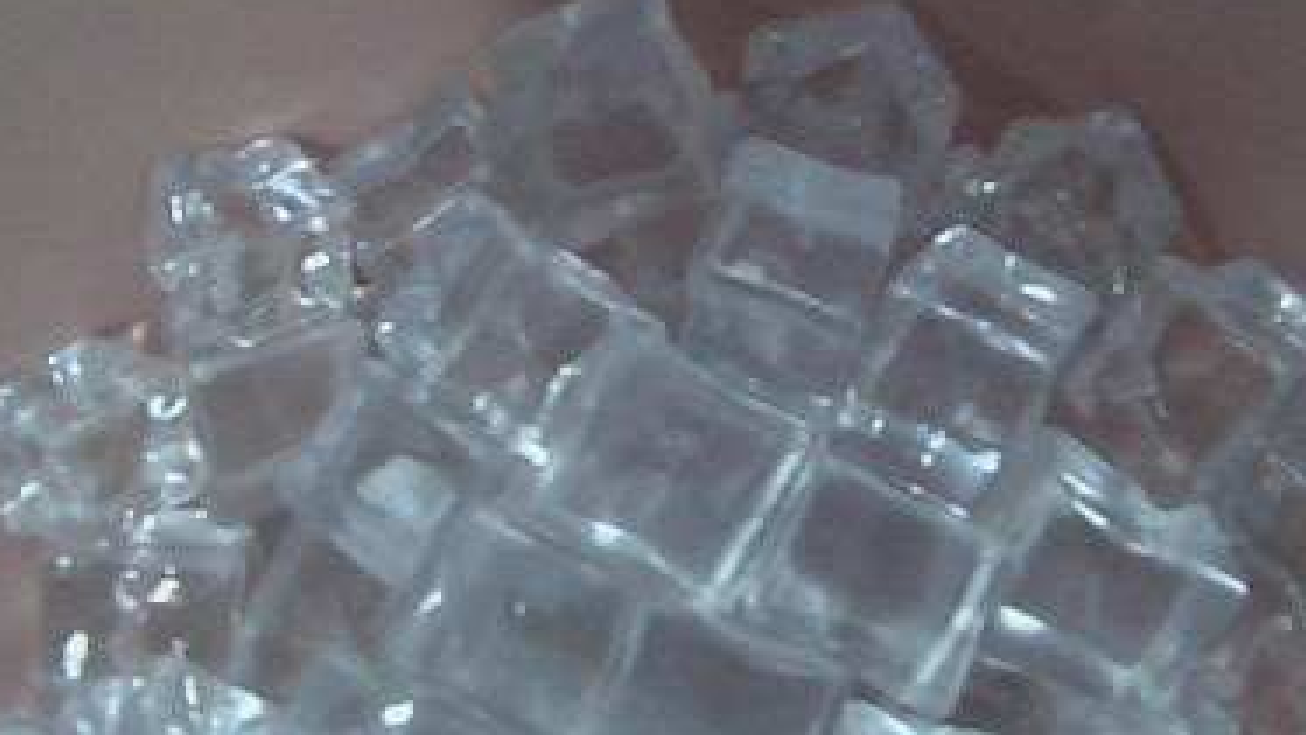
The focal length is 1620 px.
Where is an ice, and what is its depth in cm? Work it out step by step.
Location: (82, 439)
Endpoints: (59, 350), (107, 529)
Span in the image = sqrt((107 - 59)^2 + (529 - 350)^2) = 185 px
Real span ≈ 2.2 cm
Distance from the camera = focal length * real span / span in the image = 1620 * 2.2 / 185 = 19.3 cm
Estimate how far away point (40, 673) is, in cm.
19.0
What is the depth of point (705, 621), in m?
0.177
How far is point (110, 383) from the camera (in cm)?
19.4
